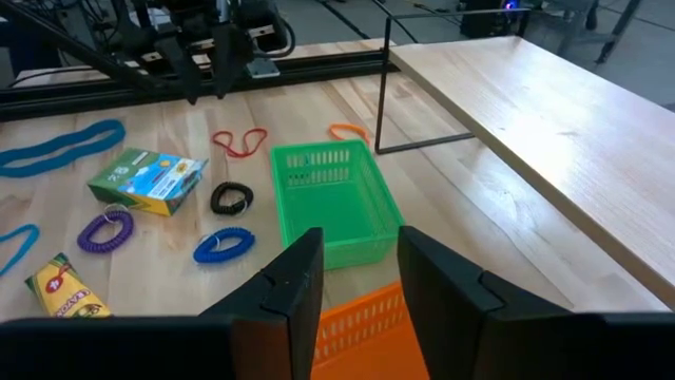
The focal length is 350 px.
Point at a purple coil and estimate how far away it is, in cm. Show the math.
Location: (120, 216)
Edges: (87, 251), (127, 212)
Size in pixels = sqrt((127 - 87)**2 + (251 - 212)**2) = 56 px
Physical size ~ 5.5 cm
Distance from the camera = focal length * physical size / size in pixels = 350 * 5.5 / 56 = 34.4 cm
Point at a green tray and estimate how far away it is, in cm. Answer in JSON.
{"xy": [333, 196], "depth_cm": 42.0}
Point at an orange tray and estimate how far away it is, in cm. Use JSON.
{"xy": [366, 348], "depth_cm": 28.2}
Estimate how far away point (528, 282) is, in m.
0.34
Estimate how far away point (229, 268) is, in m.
0.34
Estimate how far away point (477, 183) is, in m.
0.45
